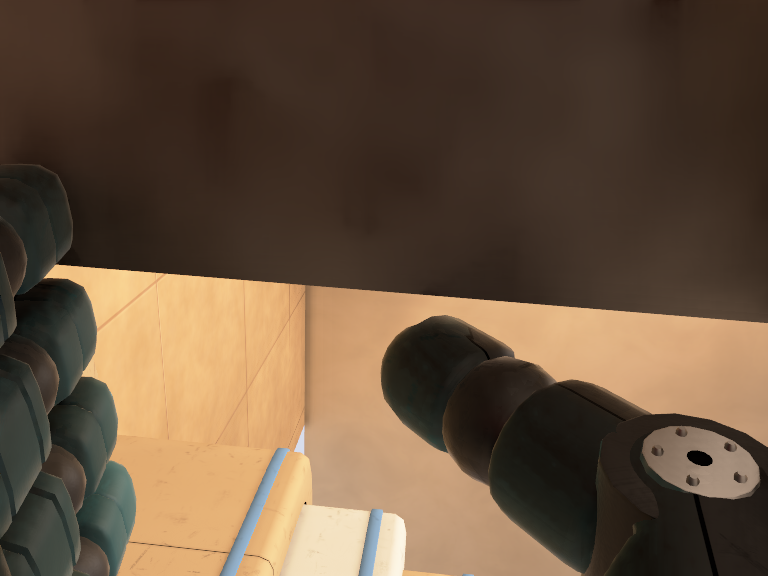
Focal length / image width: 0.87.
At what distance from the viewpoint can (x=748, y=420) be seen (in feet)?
9.93

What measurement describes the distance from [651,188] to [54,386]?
13.6 centimetres

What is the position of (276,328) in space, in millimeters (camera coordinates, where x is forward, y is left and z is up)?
(2528, 403, -152)

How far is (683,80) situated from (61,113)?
0.14m

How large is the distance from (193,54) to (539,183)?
3.23 inches

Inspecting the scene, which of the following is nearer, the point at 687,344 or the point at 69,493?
the point at 69,493

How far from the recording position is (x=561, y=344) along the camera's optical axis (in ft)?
9.80

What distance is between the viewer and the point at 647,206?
0.15 m

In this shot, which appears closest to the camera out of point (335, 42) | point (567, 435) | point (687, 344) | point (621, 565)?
point (621, 565)

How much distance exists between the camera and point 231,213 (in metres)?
0.16

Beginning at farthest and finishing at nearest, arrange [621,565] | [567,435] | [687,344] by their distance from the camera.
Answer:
[687,344] → [567,435] → [621,565]

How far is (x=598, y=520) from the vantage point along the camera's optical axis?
11.6 centimetres

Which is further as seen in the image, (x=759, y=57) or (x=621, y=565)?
(x=759, y=57)

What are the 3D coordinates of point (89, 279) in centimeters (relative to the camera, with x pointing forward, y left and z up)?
(114.1, 49.8, 1.4)

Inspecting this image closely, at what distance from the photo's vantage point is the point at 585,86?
14.3cm

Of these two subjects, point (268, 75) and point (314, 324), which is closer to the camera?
point (268, 75)

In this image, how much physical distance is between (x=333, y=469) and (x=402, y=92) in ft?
10.99

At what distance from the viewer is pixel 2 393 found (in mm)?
121

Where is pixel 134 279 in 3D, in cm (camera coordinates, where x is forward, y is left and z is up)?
(131.0, 48.5, 1.7)

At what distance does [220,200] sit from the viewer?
161 millimetres

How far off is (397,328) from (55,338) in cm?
290.3

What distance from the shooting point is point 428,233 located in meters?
0.16
